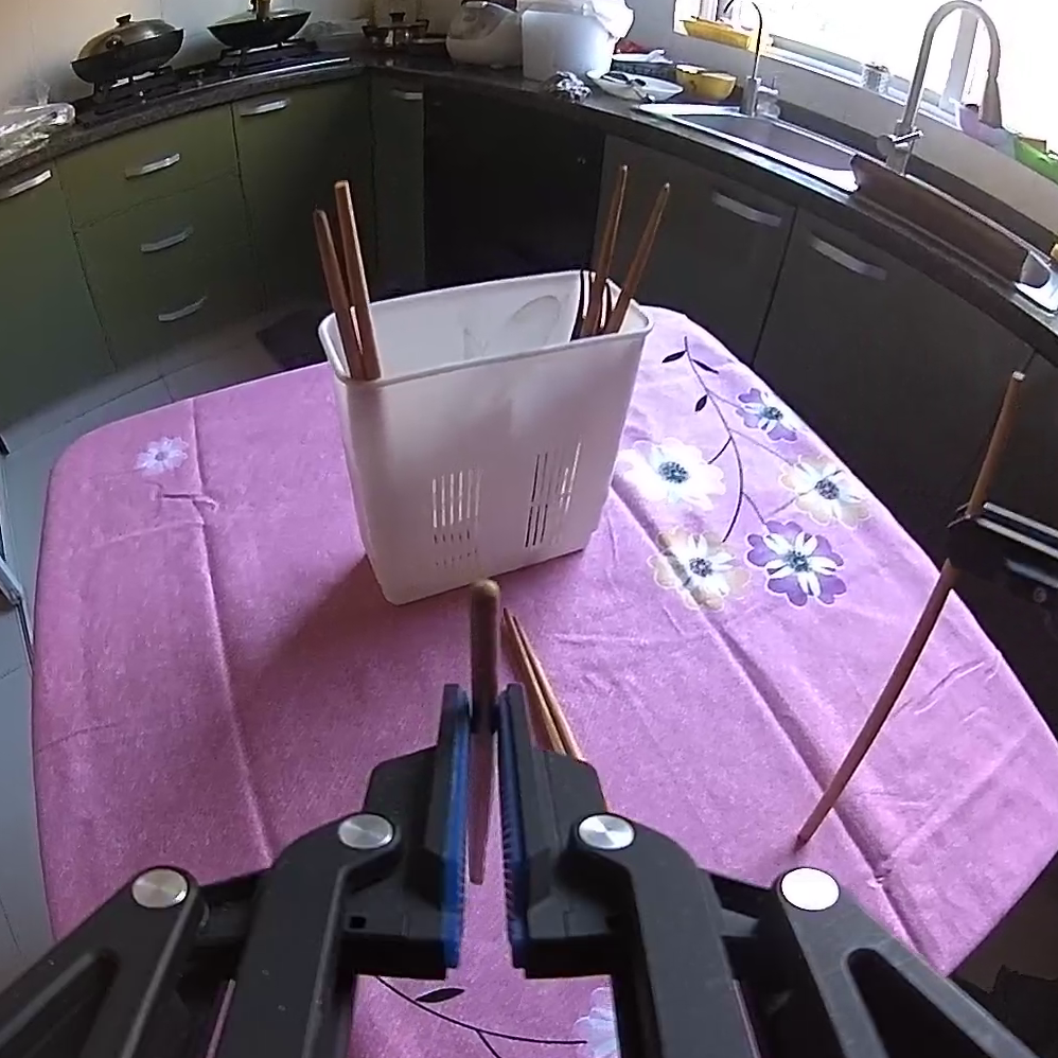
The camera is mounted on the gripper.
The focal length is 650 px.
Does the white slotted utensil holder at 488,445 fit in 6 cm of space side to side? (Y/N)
N.
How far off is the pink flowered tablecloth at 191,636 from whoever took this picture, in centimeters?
34.9 cm.
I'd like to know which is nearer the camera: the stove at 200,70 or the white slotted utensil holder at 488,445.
The white slotted utensil holder.
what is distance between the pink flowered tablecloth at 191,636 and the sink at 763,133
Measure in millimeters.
1429 mm.
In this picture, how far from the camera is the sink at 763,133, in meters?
1.095 m.
